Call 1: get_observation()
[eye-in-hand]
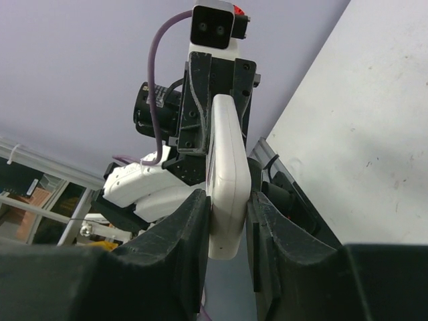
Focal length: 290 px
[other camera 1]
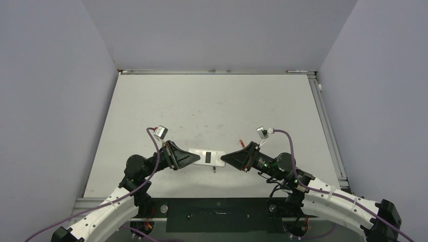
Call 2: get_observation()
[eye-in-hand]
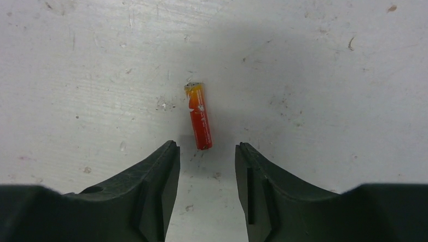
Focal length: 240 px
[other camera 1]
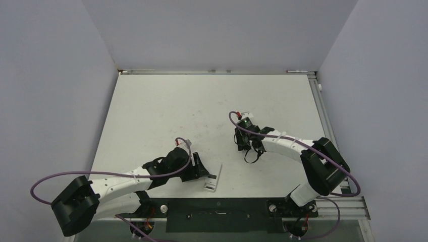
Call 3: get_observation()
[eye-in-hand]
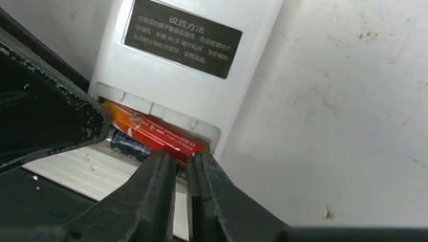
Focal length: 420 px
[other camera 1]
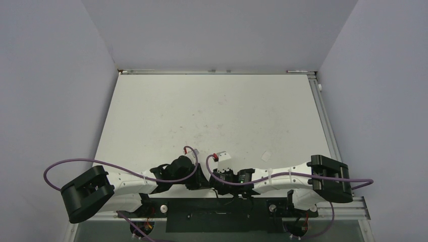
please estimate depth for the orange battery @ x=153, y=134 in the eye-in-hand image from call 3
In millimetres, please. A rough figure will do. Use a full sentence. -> The orange battery @ x=153, y=134 in the eye-in-hand image from call 3 is at a depth of 151 millimetres.
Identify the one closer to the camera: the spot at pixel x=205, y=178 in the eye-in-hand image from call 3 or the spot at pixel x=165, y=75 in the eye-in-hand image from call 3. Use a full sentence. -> The spot at pixel x=205, y=178 in the eye-in-hand image from call 3 and the spot at pixel x=165, y=75 in the eye-in-hand image from call 3 differ in depth, and the closer of them is the spot at pixel x=205, y=178 in the eye-in-hand image from call 3.
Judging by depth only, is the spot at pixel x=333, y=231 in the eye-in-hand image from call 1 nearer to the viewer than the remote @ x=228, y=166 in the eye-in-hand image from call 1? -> No.
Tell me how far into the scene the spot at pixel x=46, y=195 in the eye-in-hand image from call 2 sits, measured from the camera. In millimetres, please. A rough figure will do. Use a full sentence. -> The range from the camera to the spot at pixel x=46, y=195 in the eye-in-hand image from call 2 is 34 millimetres.
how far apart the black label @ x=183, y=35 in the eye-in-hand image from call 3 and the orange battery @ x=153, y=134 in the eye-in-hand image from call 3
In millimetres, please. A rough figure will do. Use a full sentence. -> The estimated distance from the orange battery @ x=153, y=134 in the eye-in-hand image from call 3 to the black label @ x=183, y=35 in the eye-in-hand image from call 3 is 38 millimetres.
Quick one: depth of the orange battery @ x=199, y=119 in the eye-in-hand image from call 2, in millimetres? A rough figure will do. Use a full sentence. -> The photo places the orange battery @ x=199, y=119 in the eye-in-hand image from call 2 at a depth of 147 millimetres.
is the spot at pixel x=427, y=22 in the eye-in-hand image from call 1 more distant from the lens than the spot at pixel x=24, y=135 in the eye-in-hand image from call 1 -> No.
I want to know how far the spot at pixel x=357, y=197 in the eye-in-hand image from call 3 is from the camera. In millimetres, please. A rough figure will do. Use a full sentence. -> The distance from the camera to the spot at pixel x=357, y=197 in the eye-in-hand image from call 3 is 165 millimetres.
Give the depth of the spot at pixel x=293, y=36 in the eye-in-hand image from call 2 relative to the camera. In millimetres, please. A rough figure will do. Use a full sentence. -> In camera coordinates, the spot at pixel x=293, y=36 in the eye-in-hand image from call 2 has a depth of 142 millimetres.
